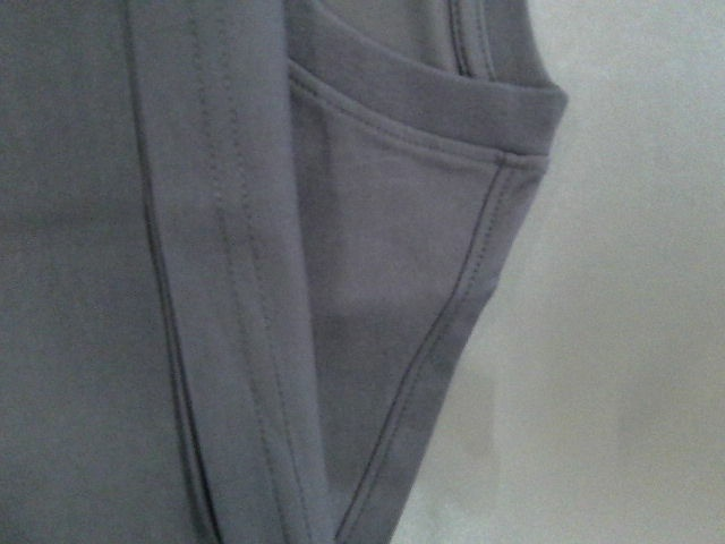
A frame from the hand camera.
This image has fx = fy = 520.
**For this image, determine the depth of the spot at (367, 142). (Unit: inches)**
5.6 inches.

**Can you measure the spot at (24, 370) to the spot at (41, 418)? (Unit: inches)**
0.5 inches.

**dist the spot at (693, 128) to the spot at (65, 30)? (Unit: inches)**
7.3 inches.

**Is the spot at (41, 418) less than 8.6 inches away from where the picture was taken? Write 1 for yes and 0 for no.**
1

**Camera distance of the spot at (657, 467)? (Unit: inches)**
7.1 inches.

**Estimate the camera's range to the spot at (270, 360). (Unit: inches)**
5.4 inches.

**Tell me the distance between the camera and the spot at (24, 370). (Unit: inches)**
5.1 inches.

